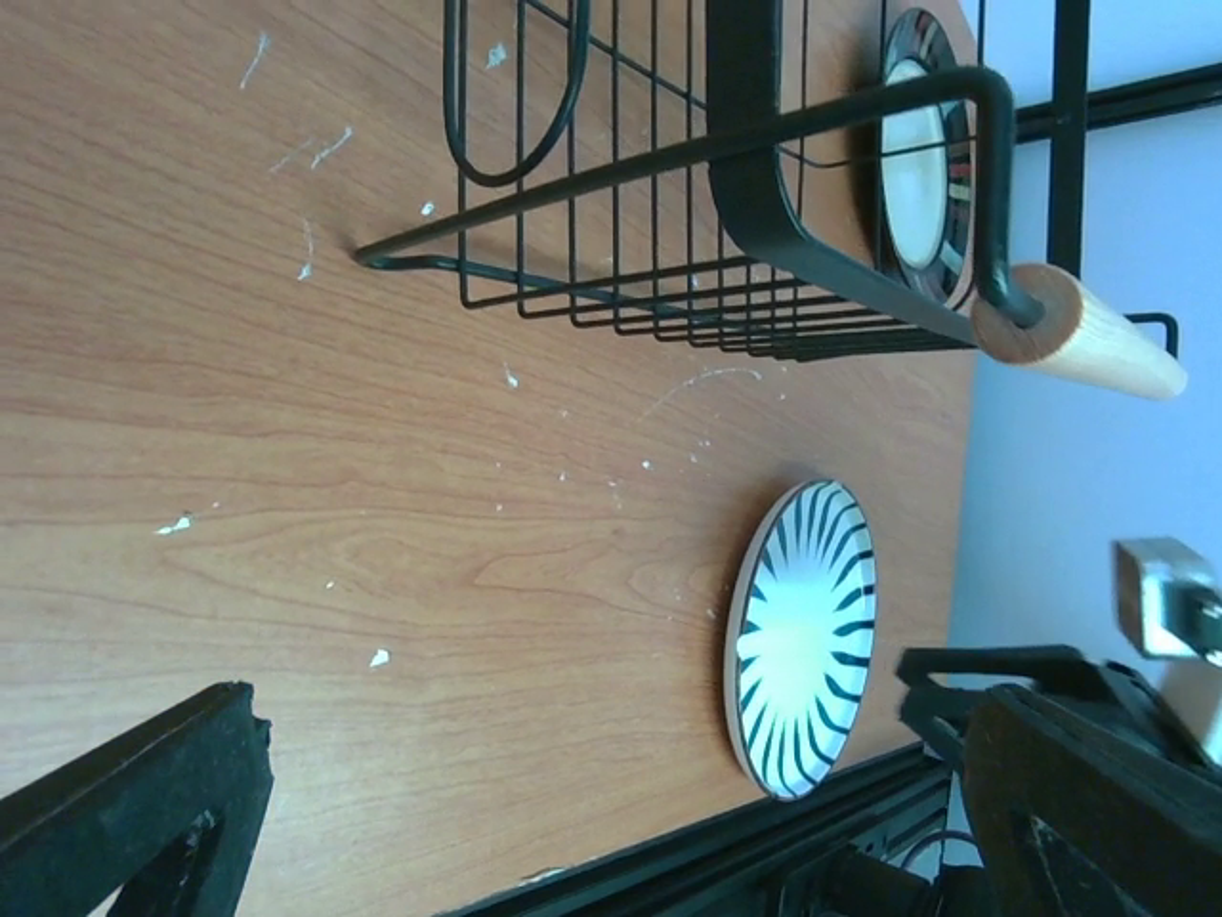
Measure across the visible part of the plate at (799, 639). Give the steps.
Real size ~ 19.7 cm
Edges: (777, 796), (822, 482)
Size in the image = sqrt((822 - 777)**2 + (796 - 482)**2) = 317 px
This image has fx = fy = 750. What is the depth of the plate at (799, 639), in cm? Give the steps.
Distance = focal length * real size / size in the image = 750 * 19.7 / 317 = 46.6 cm
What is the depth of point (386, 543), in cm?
25.4
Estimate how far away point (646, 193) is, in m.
0.35
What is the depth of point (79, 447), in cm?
18.5
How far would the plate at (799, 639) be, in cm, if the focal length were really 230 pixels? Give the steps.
Distance = focal length * real size / size in the image = 230 * 19.7 / 317 = 14.3 cm
